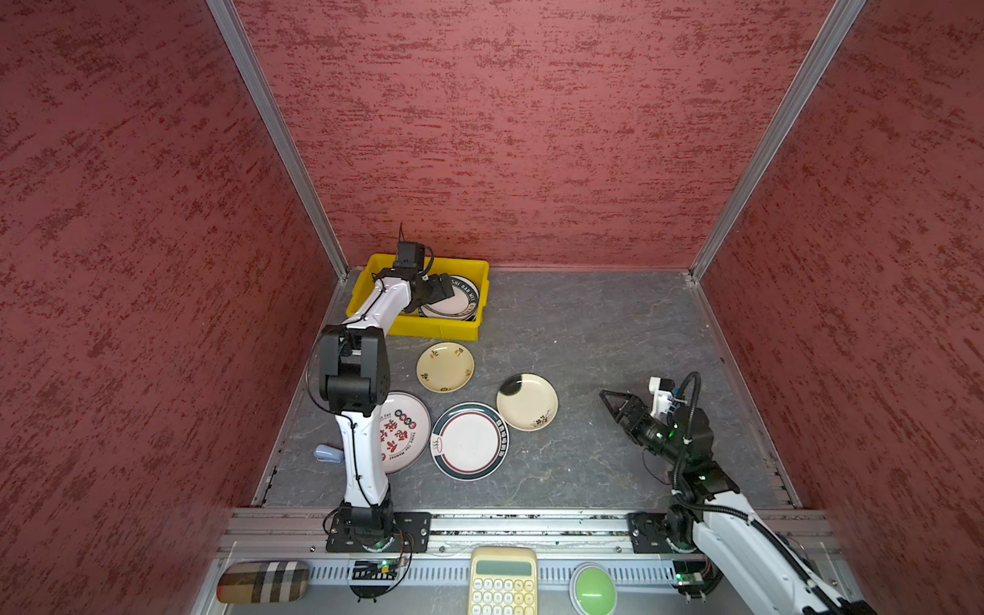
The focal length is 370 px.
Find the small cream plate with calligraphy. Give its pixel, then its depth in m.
(444, 367), 0.994 m
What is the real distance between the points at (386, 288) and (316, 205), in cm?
54.8
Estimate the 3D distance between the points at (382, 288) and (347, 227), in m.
0.57
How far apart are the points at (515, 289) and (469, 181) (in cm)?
37.1
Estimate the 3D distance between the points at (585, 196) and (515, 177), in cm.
21.1
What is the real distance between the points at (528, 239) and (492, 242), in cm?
11.7
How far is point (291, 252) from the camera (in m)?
0.98
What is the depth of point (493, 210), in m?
1.10
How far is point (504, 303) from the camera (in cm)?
116.5
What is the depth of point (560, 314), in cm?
113.4
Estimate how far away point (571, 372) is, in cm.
101.2
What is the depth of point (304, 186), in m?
1.01
